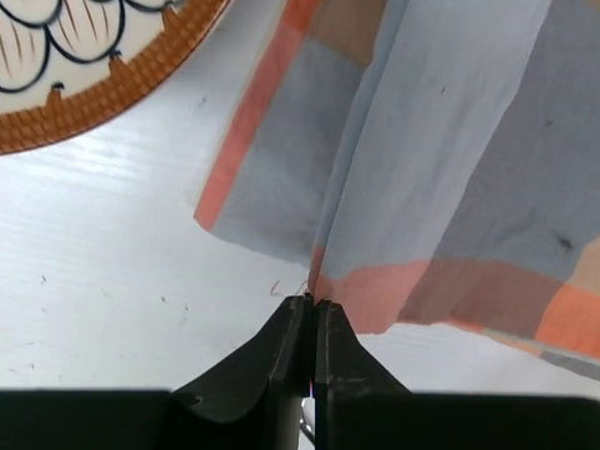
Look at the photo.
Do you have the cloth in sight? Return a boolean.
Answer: True
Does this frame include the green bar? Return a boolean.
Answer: False
